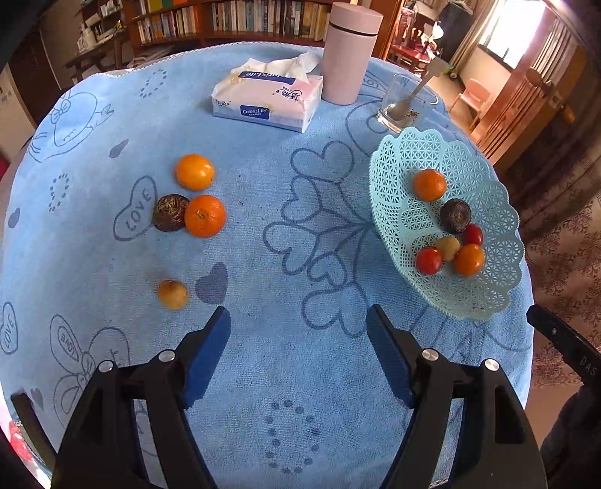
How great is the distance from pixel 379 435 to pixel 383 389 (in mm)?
48

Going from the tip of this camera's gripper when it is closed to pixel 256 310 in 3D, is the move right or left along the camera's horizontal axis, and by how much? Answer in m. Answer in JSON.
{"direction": "left", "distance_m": 0.035}

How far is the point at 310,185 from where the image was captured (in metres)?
0.234

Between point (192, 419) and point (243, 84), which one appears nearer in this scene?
point (192, 419)

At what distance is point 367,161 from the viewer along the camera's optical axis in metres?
0.255

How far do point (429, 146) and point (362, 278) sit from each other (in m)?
0.184

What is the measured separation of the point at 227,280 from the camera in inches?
7.71

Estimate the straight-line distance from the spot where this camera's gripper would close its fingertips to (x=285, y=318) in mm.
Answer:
65

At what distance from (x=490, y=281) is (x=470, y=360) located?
0.299 ft

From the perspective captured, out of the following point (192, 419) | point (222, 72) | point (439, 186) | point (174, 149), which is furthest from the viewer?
point (222, 72)

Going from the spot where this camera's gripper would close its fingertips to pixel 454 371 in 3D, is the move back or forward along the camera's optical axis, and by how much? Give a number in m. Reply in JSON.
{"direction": "back", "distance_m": 0.069}

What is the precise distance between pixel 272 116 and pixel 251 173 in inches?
3.13

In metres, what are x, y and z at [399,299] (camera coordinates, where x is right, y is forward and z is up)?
(0.096, 0.203, -0.049)

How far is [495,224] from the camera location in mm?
213

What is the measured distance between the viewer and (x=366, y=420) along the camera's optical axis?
0.160 m

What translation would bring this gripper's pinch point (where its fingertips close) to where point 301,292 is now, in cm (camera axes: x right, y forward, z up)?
(0.3, 6.8, -0.3)

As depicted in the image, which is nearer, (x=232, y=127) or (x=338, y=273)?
(x=338, y=273)

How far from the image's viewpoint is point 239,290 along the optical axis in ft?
0.637

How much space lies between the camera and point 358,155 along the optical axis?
25.5 centimetres

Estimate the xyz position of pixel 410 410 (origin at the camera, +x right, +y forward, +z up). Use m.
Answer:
(0.109, 0.164, -0.157)

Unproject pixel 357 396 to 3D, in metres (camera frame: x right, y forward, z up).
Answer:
(0.052, 0.169, -0.131)

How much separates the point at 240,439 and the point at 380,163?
29.0 centimetres

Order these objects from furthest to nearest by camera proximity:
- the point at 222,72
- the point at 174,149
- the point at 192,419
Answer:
the point at 222,72 > the point at 174,149 > the point at 192,419

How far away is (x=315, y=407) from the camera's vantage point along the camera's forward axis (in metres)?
0.164

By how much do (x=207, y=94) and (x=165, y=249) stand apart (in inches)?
9.74

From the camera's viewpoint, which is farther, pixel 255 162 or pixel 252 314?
pixel 255 162

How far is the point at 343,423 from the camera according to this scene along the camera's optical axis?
0.522 feet
